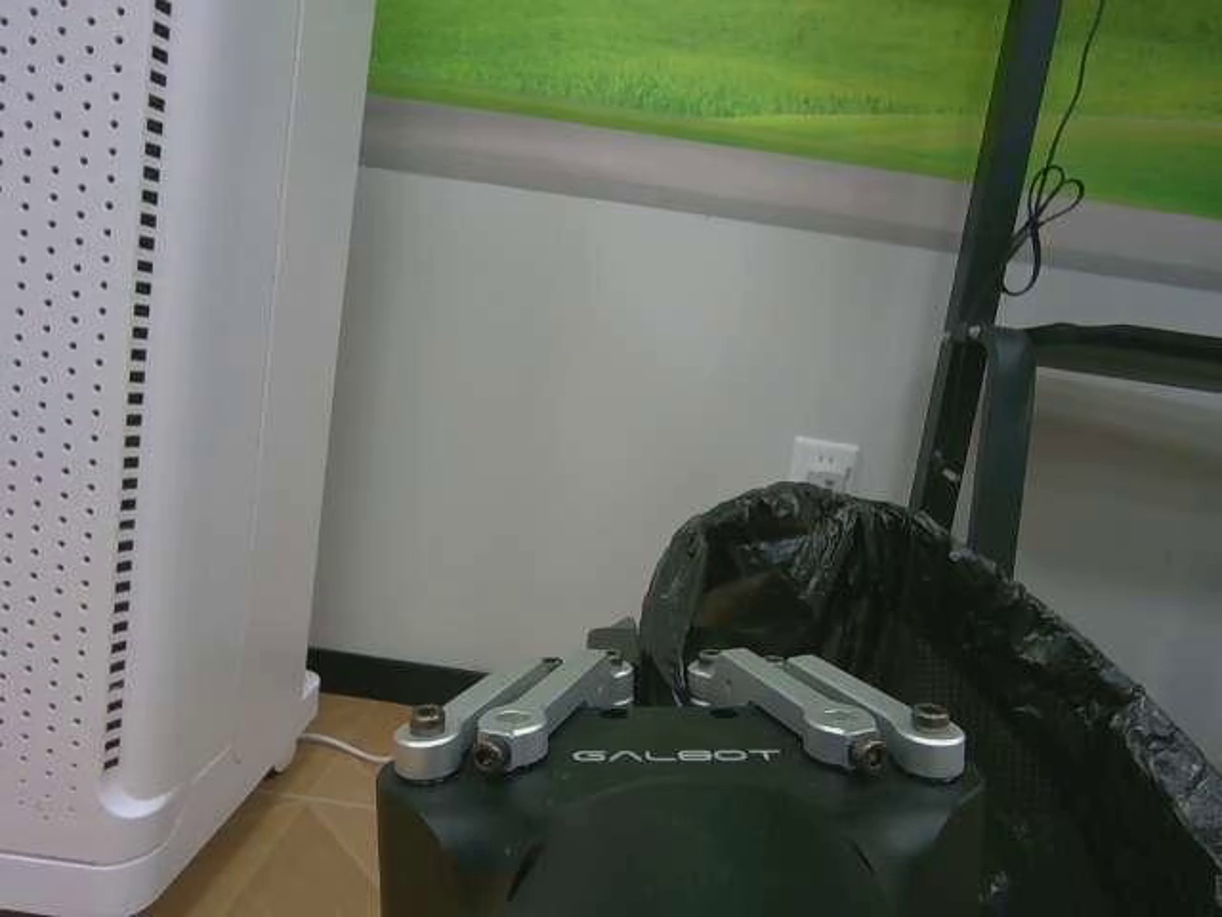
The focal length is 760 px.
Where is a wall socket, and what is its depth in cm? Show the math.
Position in the image: (821, 463)
Edge pixels: (791, 460), (855, 469)
Apparent span = sqrt((855 - 791)^2 + (469 - 460)^2) = 65 px
True span ≈ 8.3 cm
Distance from the camera = focal length * true span / apparent span = 760 * 8.3 / 65 = 97.0 cm
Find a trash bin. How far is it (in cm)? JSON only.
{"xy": [923, 625], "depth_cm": 27.7}
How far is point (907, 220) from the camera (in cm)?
92.6
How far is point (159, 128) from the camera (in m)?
0.46
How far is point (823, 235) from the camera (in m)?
0.93
